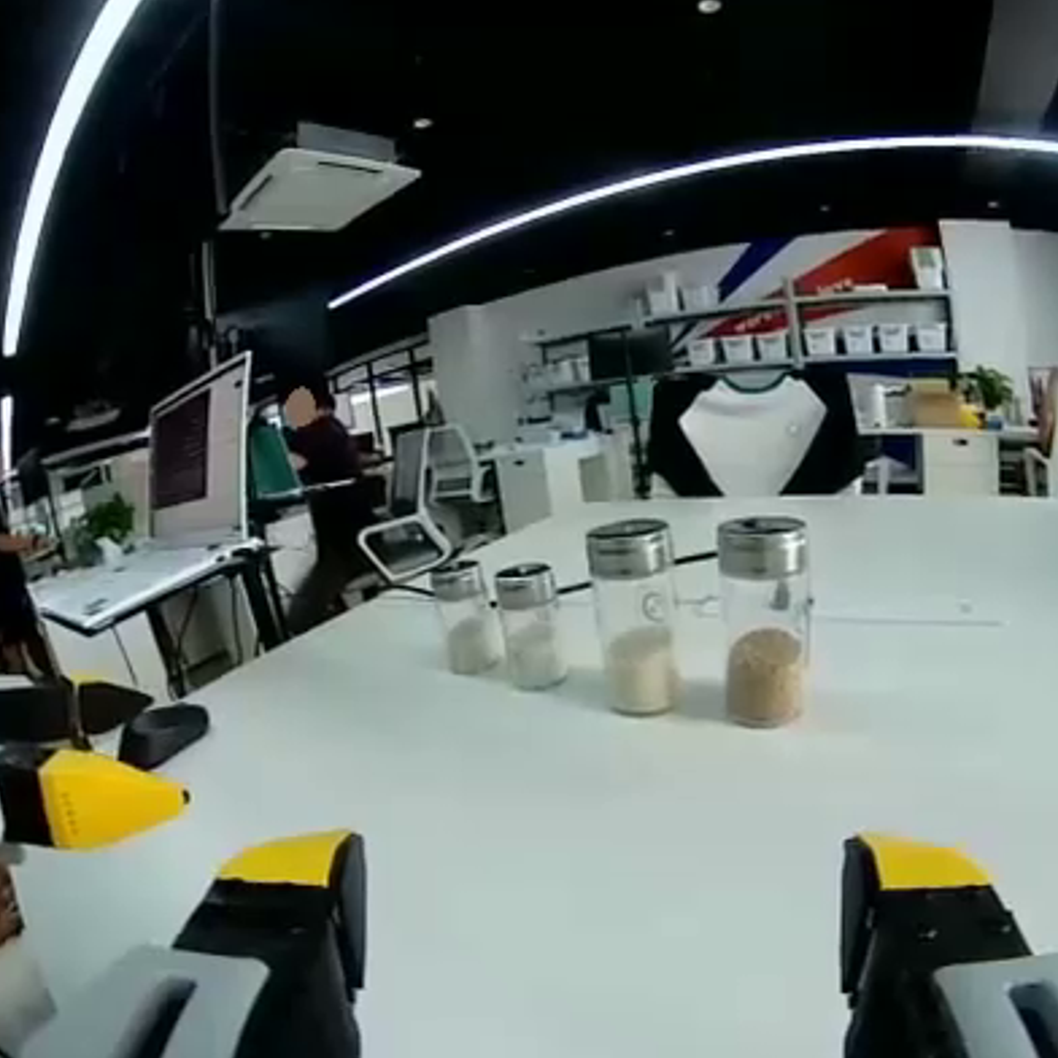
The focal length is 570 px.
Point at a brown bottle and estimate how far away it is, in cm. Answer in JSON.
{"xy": [762, 624], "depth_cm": 32.9}
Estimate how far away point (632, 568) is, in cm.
35.5
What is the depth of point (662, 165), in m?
3.12
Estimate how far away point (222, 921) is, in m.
0.06
